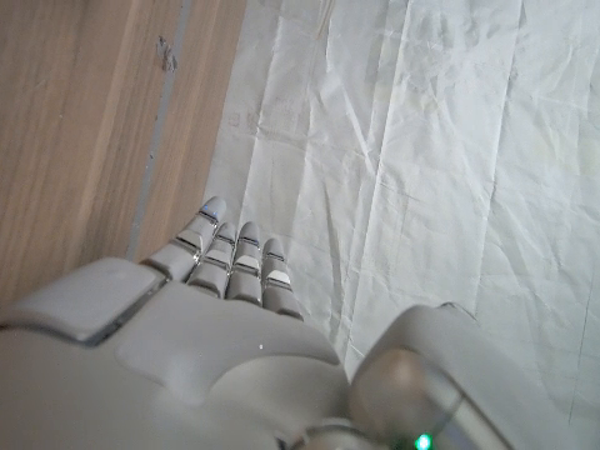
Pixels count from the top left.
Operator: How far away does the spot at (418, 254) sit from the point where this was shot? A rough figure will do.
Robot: 0.57 m
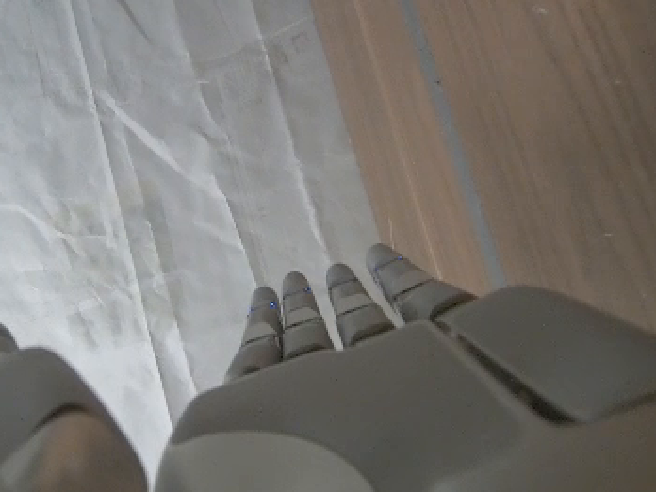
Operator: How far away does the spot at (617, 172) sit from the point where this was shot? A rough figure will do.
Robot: 0.17 m
